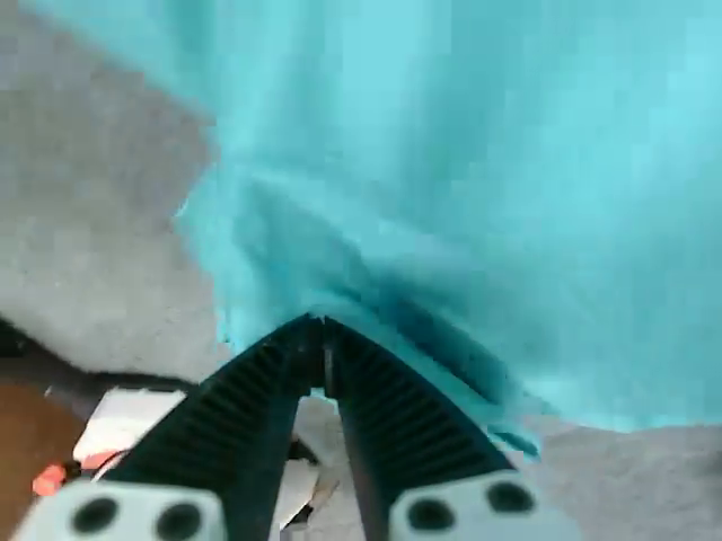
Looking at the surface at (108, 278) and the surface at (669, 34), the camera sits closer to the surface at (669, 34).
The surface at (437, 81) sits 10.7 centimeters from the camera.
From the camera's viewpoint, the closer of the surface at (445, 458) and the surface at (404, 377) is the surface at (445, 458).
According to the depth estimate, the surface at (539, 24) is 9.7 centimeters from the camera.
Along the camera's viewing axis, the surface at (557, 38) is 9.8 centimeters out.
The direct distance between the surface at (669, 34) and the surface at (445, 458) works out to 8.6 centimeters.
